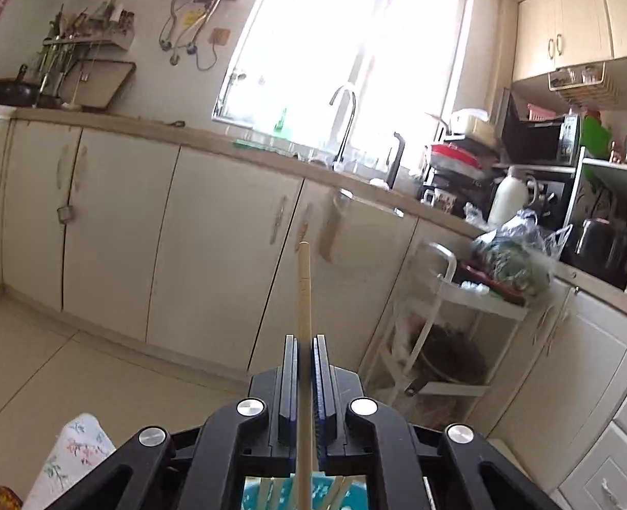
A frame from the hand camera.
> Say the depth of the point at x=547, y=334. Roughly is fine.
It's roughly 68 cm from the lens.
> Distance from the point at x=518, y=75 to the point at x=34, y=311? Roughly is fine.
They're about 248 cm apart.
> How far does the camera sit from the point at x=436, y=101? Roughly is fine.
142 cm from the camera.
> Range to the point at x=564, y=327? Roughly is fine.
About 63 cm.
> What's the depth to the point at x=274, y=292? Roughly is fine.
Roughly 93 cm from the viewpoint.
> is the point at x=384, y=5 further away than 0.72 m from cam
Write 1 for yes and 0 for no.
1
